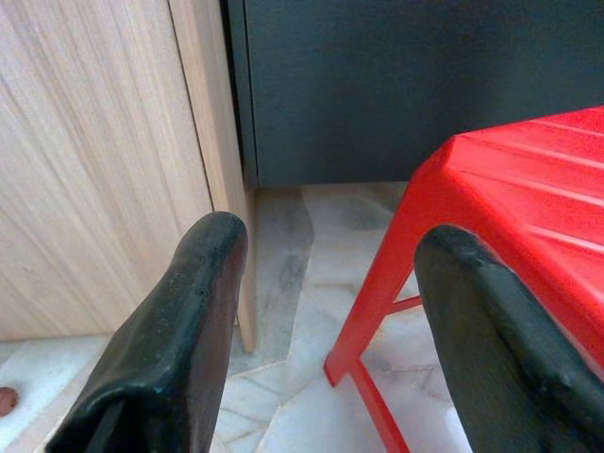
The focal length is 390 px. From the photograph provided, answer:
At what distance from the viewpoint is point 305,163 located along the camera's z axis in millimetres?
555

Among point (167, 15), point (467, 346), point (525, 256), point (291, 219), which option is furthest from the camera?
point (291, 219)

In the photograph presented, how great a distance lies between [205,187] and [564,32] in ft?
1.483

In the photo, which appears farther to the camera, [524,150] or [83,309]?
[83,309]

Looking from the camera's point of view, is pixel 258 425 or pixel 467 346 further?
pixel 258 425

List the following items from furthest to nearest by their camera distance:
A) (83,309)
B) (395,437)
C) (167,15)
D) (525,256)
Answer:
1. (83,309)
2. (395,437)
3. (167,15)
4. (525,256)

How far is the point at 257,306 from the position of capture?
0.685 metres

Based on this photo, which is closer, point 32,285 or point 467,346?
point 467,346

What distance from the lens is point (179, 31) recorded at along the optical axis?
264mm

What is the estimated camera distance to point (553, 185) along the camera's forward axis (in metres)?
0.244

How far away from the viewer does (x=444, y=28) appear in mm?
433

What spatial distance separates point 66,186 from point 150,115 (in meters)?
0.119

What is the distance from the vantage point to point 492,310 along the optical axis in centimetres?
6.7

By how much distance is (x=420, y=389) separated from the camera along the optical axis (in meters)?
0.587

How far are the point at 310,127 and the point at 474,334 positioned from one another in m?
0.465

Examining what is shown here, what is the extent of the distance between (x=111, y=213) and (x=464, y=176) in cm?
32.4

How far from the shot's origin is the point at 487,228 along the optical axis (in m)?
0.235

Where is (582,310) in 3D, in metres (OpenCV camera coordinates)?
(0.139, 0.044, 0.186)

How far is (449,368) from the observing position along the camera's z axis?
84 millimetres

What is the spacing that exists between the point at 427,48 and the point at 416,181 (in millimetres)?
230

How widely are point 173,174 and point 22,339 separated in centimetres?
48.5

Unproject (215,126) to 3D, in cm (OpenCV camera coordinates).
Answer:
(-7.4, -8.2, 32.5)

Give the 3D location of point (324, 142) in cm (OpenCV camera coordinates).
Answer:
(3.1, -11.2, 53.0)
